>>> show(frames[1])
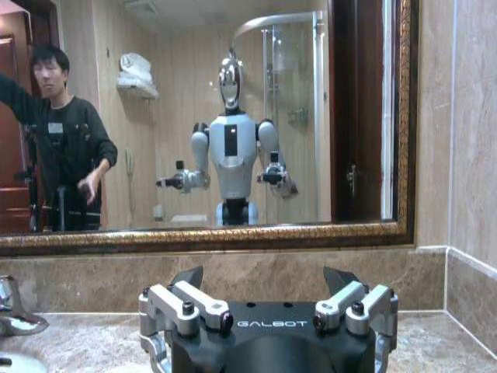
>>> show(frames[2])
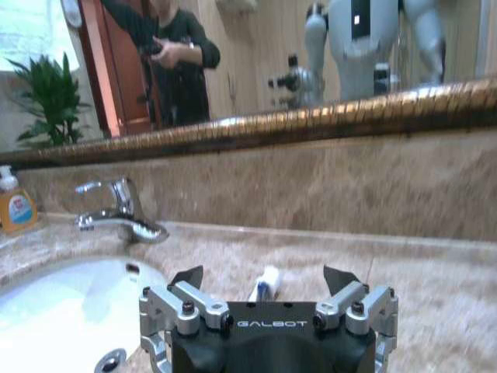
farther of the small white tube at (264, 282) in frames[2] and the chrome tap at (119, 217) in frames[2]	the chrome tap
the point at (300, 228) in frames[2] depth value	49.6 centimeters
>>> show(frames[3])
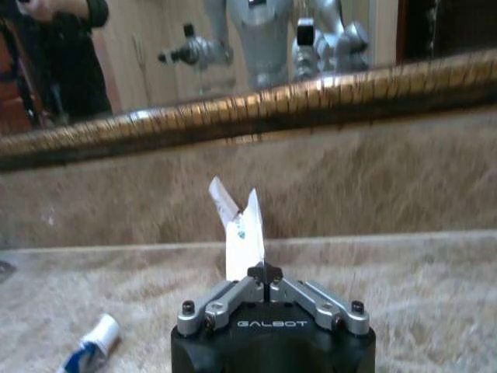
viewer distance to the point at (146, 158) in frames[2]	63.6 centimeters
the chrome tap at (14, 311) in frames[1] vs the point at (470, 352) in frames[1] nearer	the point at (470, 352) in frames[1]
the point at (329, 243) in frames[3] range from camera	37.9 centimeters
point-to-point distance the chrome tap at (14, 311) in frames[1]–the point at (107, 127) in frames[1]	88.6 centimeters
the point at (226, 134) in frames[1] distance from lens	101.1 centimeters
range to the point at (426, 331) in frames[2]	27.2 centimeters
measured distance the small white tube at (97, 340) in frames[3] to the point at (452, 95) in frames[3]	46.3 centimeters
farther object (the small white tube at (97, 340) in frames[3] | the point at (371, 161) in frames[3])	the point at (371, 161) in frames[3]
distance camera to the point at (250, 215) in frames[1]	108.0 centimeters
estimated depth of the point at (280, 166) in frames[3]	36.6 centimeters
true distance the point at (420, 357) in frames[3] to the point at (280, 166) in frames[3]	22.8 centimeters
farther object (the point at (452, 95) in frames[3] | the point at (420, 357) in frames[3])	the point at (452, 95) in frames[3]
